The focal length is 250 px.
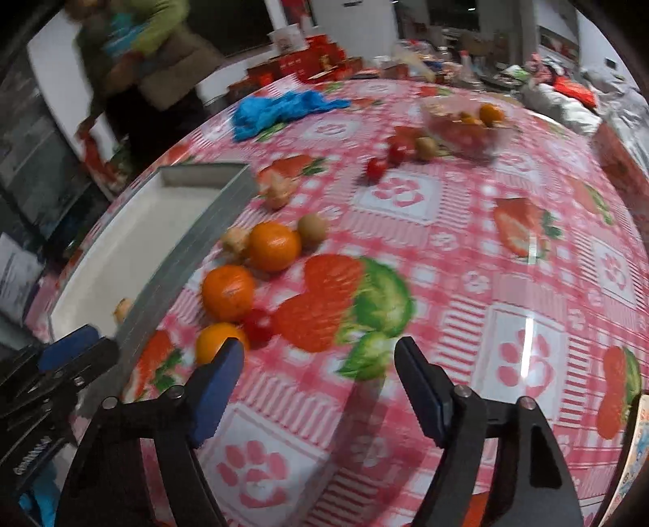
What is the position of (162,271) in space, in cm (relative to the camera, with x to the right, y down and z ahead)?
(-12.4, -0.5, 17.2)

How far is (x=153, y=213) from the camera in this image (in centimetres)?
28.6

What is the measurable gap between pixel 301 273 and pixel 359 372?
0.082 metres

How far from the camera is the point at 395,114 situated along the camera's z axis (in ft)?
1.026

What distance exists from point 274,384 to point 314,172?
8.32 inches

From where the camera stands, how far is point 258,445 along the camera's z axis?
118 millimetres

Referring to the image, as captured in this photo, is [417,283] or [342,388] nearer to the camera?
[342,388]

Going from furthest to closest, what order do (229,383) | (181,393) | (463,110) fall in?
(463,110), (229,383), (181,393)

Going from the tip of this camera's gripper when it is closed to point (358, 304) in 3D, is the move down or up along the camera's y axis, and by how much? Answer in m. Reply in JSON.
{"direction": "up", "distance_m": 0.019}

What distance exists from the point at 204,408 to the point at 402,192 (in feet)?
0.708

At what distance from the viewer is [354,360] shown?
0.449 ft

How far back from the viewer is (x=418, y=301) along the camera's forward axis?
148 mm

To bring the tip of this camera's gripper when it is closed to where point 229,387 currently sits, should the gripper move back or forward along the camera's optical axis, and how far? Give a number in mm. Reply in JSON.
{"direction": "back", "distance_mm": 34}

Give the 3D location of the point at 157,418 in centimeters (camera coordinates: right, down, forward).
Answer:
(-5.0, 4.4, 5.6)

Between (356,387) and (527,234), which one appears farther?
(527,234)

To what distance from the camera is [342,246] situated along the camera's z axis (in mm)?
186

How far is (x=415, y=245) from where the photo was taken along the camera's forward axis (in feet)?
0.567

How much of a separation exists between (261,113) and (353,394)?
0.427m

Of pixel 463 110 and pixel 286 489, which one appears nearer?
pixel 286 489

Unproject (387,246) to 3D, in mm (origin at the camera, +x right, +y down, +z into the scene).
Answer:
(51, -22, 177)

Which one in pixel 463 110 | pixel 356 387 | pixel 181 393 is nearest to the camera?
pixel 181 393

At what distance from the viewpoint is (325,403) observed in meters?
0.126

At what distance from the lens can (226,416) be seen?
0.131 meters

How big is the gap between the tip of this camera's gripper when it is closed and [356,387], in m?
0.032

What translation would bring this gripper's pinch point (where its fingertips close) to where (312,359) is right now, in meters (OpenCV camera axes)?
(-0.004, 0.012, 0.013)

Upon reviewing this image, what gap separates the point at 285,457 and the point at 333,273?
4.86 inches

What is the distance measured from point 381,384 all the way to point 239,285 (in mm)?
103
